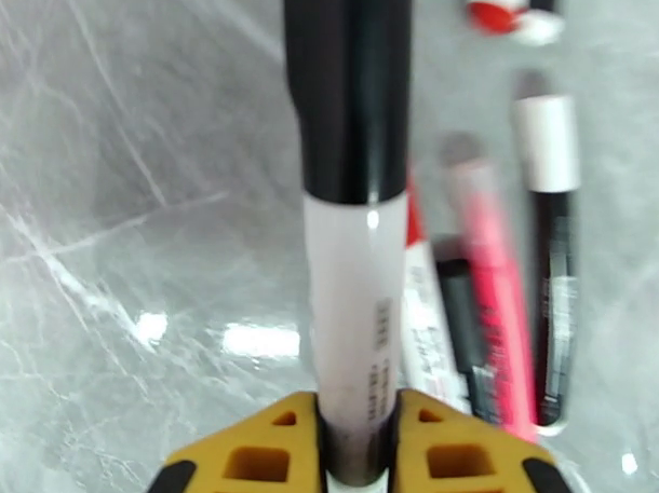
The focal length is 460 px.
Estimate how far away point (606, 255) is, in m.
0.169
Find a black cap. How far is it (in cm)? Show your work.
Location: (348, 76)
Edges: (288, 80), (408, 80)
Apparent span = 408 - 288 = 120 px
True span ~ 1.4 cm
Depth = focal length * true span / apparent span = 460 * 1.4 / 120 = 5.4 cm
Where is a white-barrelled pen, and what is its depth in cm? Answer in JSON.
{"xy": [355, 313], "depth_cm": 6.2}
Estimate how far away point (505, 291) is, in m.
0.144
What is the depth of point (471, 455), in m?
0.069
